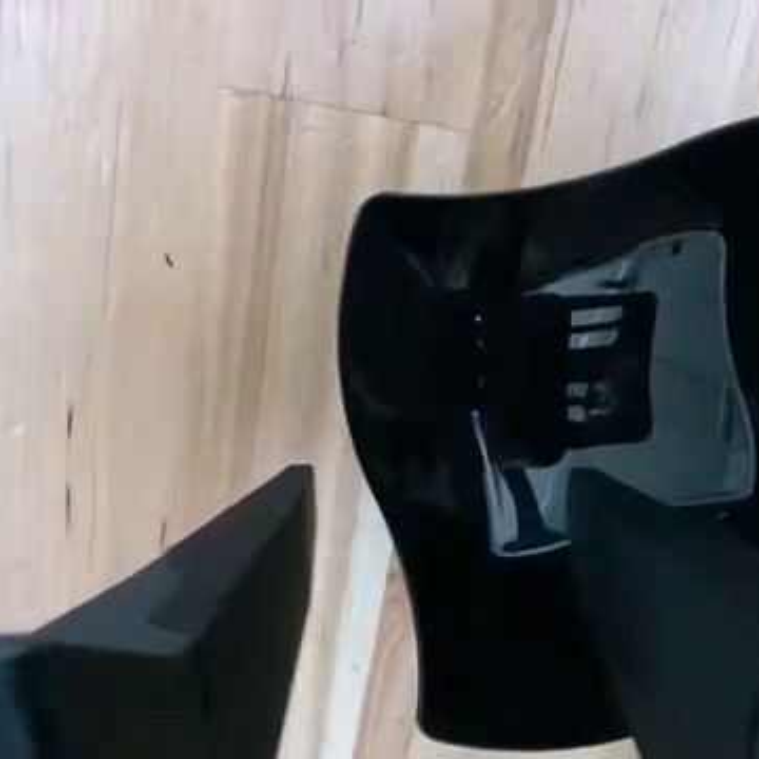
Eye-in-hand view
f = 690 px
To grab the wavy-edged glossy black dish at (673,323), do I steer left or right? right
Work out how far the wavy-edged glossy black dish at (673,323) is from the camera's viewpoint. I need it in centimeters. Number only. 10
